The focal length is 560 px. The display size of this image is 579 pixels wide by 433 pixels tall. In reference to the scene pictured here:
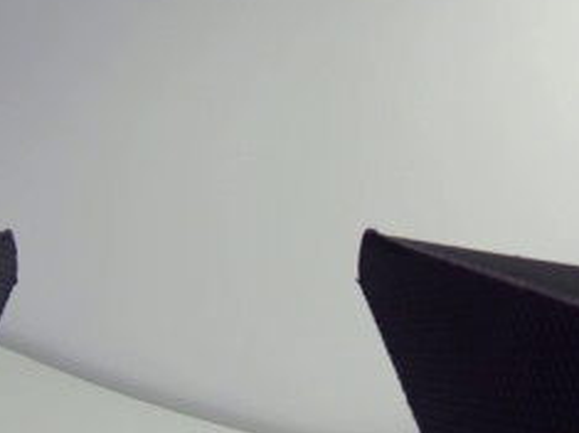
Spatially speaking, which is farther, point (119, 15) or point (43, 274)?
point (43, 274)

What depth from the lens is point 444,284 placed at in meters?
0.092

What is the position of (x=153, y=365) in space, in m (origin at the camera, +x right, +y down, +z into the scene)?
(-0.151, 0.179, 0.629)

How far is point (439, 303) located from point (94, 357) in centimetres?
60.5

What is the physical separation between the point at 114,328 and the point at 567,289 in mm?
601

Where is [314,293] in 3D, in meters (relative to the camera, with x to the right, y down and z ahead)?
(0.028, 0.085, 0.606)

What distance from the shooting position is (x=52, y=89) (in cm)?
51.7

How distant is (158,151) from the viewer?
0.544 meters

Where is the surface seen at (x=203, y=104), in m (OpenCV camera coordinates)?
(-0.083, -0.108, 0.530)

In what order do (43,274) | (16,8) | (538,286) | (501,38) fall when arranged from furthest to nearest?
1. (43,274)
2. (501,38)
3. (16,8)
4. (538,286)

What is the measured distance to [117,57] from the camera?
510 millimetres

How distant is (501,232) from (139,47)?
432mm

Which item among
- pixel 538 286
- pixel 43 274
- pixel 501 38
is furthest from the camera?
pixel 43 274

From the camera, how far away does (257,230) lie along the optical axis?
0.577 metres

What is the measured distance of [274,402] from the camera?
2.144ft

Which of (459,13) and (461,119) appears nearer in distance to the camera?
(459,13)

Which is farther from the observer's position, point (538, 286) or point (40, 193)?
point (40, 193)

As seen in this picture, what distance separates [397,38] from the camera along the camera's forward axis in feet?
1.701

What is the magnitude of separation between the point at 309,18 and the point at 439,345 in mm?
462

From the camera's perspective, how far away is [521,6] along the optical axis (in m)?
0.514

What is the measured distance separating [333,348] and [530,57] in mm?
379

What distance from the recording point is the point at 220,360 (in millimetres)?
630
